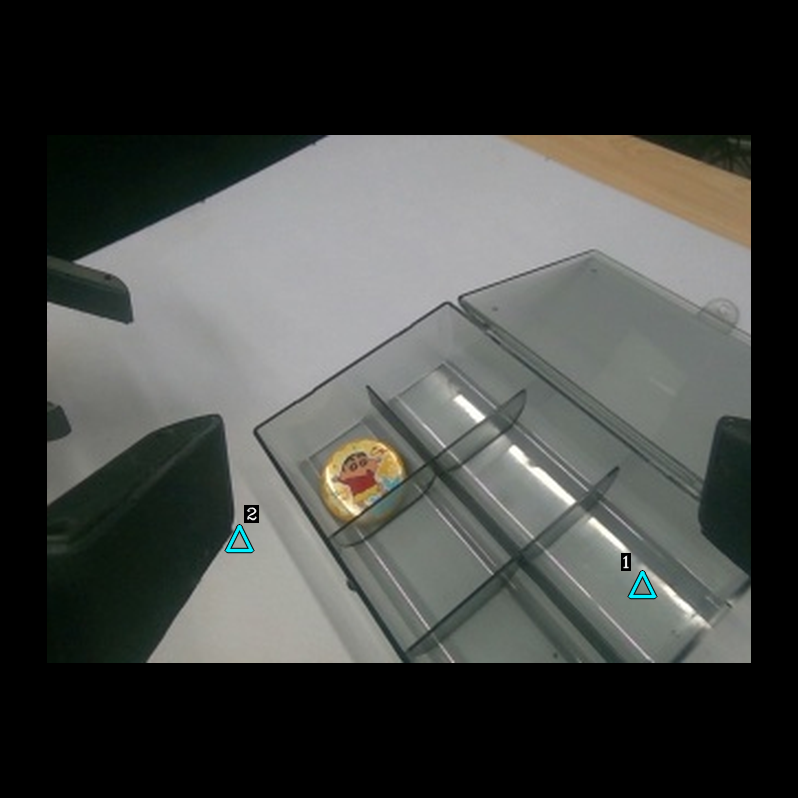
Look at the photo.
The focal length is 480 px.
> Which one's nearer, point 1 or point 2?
point 1
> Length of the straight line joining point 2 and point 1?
19.3 centimetres
